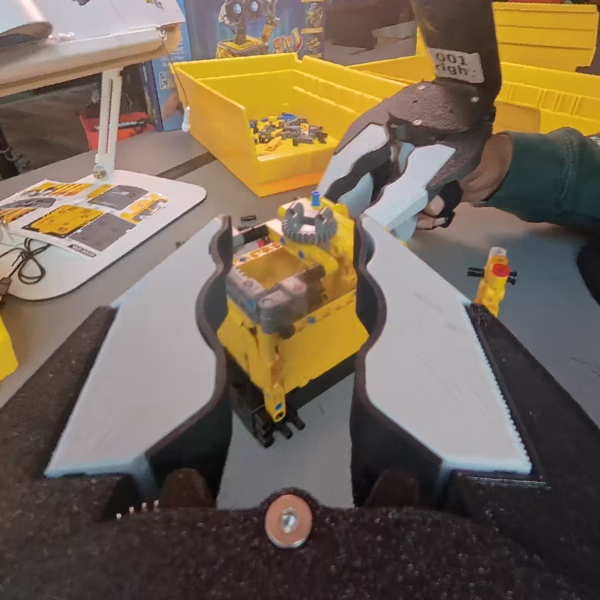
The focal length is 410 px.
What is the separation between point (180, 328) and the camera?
0.088 meters

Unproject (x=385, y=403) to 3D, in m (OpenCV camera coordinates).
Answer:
(0.015, 0.017, 0.074)

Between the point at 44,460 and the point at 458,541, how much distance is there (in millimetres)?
60

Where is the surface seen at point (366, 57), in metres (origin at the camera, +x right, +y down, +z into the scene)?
(0.145, -0.529, 0.831)

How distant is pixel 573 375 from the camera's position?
0.872ft

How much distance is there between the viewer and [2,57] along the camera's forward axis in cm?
24.1

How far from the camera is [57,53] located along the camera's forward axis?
27.0 cm

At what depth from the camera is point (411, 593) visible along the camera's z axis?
49 millimetres

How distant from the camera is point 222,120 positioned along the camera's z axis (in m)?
0.450

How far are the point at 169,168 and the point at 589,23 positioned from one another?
66.5cm

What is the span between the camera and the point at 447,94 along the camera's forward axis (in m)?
0.288

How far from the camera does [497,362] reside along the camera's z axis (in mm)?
82

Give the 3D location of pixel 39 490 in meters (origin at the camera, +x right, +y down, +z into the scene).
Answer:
(-0.037, 0.027, 0.062)

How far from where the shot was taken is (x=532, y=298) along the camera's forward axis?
1.064 feet
